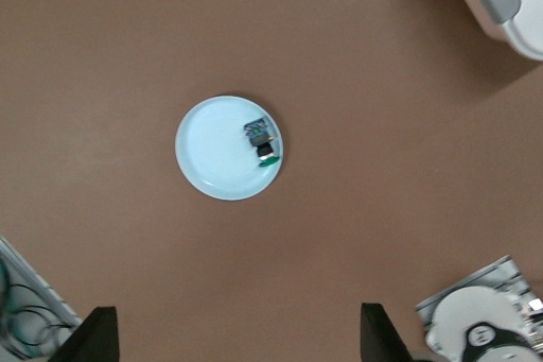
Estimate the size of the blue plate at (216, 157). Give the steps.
Actual size ≈ 18.6 cm
Edge pixels: (175, 148), (282, 148)
Size in pixels = 282 − 175 = 107 px
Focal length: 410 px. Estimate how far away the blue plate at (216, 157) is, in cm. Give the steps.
Depth = focal length × actual size ÷ size in pixels = 410 × 18.6 ÷ 107 = 71.3 cm
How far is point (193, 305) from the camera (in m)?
0.81
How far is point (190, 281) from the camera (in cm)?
79.9
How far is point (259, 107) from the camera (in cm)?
68.1
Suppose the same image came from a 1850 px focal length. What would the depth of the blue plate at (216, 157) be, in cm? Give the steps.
Depth = focal length × actual size ÷ size in pixels = 1850 × 18.6 ÷ 107 = 321.6 cm
